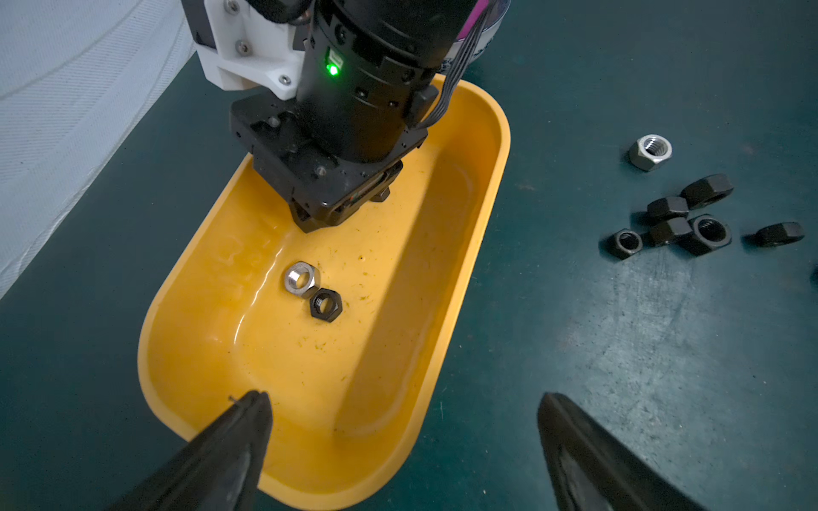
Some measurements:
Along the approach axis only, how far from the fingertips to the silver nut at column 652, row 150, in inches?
approximately 6.9 inches

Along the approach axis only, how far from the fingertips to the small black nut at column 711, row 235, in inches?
approximately 4.7 inches

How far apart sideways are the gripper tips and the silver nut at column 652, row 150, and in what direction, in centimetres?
right by 19.8 centimetres

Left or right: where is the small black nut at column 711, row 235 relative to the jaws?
right

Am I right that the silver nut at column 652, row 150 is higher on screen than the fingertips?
yes

